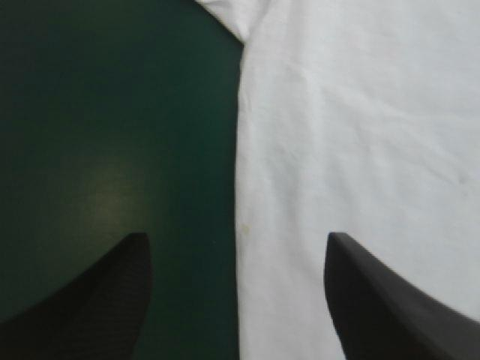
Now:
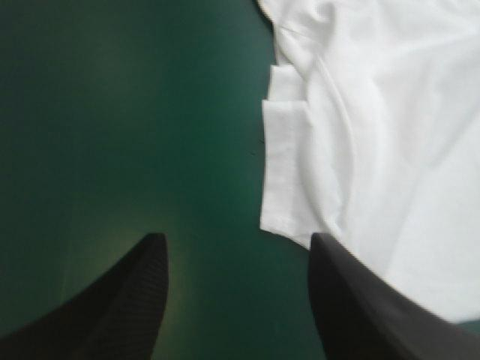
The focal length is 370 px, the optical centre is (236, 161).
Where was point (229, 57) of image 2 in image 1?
[199, 104]
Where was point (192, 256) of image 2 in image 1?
out of view
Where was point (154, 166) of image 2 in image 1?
[72, 248]
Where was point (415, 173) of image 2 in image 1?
hidden
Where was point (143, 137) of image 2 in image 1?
[59, 204]
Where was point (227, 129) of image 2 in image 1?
[182, 213]
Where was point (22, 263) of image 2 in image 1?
out of view
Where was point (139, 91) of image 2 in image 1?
[57, 133]
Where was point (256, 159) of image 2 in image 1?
[218, 263]
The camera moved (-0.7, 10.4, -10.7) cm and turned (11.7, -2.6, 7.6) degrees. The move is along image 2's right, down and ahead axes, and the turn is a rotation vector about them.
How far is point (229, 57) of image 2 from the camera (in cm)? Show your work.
Match in image 1: (199, 104)
Lens distortion: small
With the camera's turn undone = (199, 104) rotated by (-11.7, 2.6, -7.6) degrees = (214, 184)
Parallax in y = 184 - 57 = 127 px
Pixels from centre = 184 - 161 = 23 px
Depth = (focal length × move down - pixels from centre × move ahead) / parallax = (370 × 10.4 - 23 × (-10.7)) / 127 = (3848 - (-246.1)) / 127 = 4094.1 / 127 = 32.2 cm
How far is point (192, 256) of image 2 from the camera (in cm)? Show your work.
Match in image 1: out of view, so can't triangulate
Depth ≈ 30.4 cm
